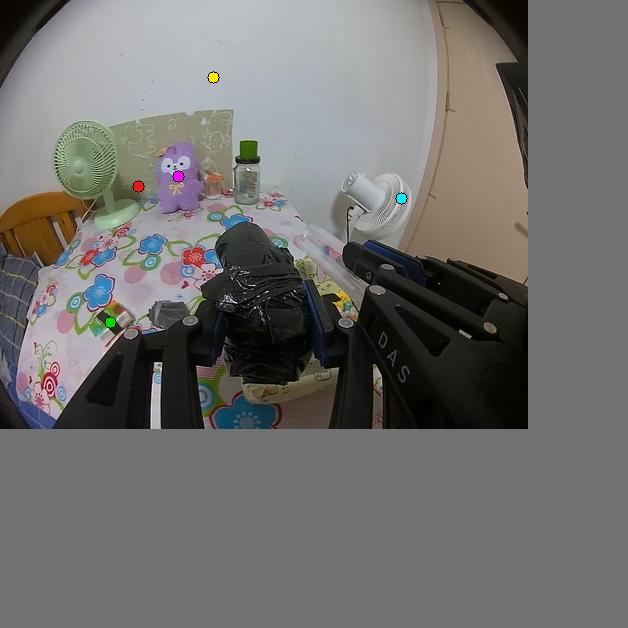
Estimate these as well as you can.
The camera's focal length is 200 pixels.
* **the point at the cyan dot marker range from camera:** 58.5 cm
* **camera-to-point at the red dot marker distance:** 60.1 cm
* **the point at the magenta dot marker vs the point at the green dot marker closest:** the point at the green dot marker
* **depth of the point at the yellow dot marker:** 48.3 cm
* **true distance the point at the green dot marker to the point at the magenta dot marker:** 42.5 cm
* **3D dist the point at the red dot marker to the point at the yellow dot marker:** 44.5 cm
